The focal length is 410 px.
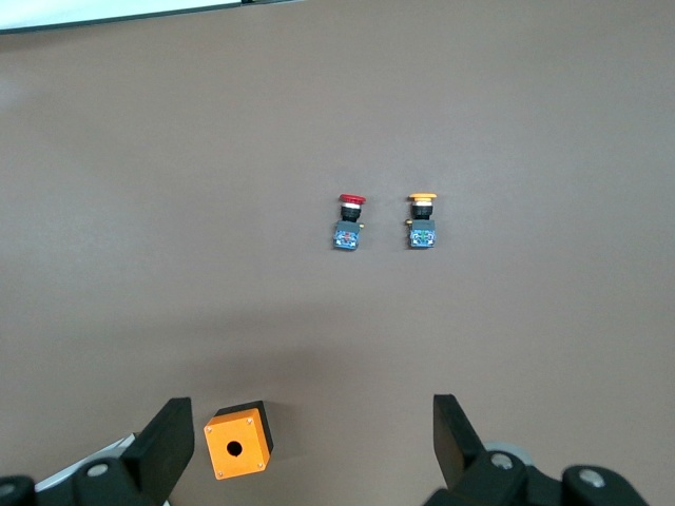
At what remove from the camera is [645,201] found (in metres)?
0.591

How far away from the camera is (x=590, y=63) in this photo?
58.7cm

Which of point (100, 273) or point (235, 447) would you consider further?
point (100, 273)

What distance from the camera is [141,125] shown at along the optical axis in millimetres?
615

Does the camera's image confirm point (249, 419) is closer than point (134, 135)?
Yes

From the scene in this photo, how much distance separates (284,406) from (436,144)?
17.89 inches

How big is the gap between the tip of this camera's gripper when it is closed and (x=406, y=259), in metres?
0.460

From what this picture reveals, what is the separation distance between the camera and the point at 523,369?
0.607 meters

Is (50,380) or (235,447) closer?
(235,447)

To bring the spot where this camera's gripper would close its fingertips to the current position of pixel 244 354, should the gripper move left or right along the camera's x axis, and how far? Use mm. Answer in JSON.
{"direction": "left", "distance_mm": 135}

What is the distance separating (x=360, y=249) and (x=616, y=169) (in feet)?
1.289

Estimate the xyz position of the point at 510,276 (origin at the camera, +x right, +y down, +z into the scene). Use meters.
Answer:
(0.253, 0.033, 0.603)

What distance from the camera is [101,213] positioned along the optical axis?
24.46 inches

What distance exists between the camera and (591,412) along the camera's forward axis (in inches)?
23.80

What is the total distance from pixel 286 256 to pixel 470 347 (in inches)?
12.11

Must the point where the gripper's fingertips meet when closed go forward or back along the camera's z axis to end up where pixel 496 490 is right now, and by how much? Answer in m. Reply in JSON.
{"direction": "back", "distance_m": 0.071}

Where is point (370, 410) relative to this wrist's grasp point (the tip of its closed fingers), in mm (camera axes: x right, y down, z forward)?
(57, 177, 454)

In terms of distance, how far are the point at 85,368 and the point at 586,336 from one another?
2.509ft

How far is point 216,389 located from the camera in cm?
62.2

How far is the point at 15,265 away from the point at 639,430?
3.226 feet

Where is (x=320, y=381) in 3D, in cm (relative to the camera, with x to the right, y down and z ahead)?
(-3.0, 19.2, 61.8)

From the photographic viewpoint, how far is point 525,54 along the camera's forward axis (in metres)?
0.590

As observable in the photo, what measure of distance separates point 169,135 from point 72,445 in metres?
0.508

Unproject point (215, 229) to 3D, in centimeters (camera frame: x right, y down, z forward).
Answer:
(-18.8, -3.8, 61.6)

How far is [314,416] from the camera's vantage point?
2.036 feet
